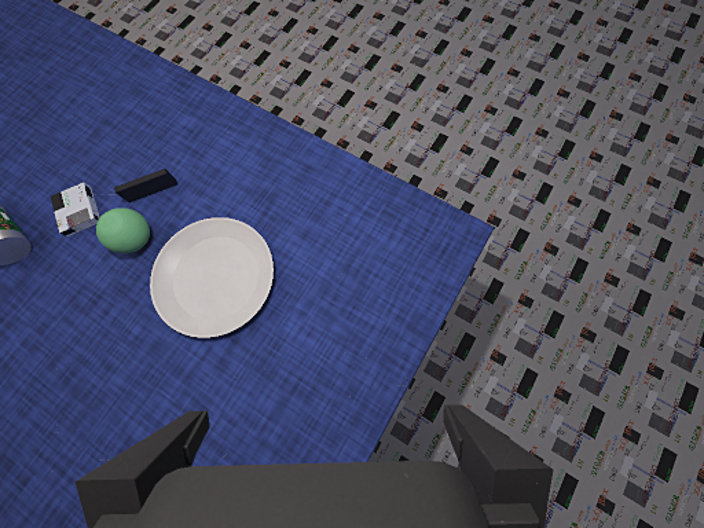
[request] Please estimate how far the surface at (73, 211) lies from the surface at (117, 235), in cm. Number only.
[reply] 11.5
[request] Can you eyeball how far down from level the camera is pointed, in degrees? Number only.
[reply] 73
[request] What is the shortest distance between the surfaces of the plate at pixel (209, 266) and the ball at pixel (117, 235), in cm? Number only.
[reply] 2.3
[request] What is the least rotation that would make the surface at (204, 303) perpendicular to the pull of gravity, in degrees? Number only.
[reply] 0
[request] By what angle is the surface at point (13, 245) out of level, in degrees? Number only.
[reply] 90
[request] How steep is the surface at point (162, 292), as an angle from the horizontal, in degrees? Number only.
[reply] 30
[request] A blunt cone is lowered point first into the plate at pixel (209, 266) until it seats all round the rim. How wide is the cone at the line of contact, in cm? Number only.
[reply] 15.0
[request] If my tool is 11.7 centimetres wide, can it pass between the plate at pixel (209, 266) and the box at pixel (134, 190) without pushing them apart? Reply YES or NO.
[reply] NO
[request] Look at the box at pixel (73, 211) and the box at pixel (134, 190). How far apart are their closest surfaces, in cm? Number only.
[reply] 4.3
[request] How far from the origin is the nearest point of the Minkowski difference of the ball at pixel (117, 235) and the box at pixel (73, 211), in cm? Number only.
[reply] 3.4
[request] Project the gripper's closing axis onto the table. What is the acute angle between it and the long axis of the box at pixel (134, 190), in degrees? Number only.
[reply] 22
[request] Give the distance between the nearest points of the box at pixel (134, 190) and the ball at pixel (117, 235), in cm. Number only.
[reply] 2.9
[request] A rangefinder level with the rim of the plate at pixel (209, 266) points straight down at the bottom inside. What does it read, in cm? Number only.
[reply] 1.2
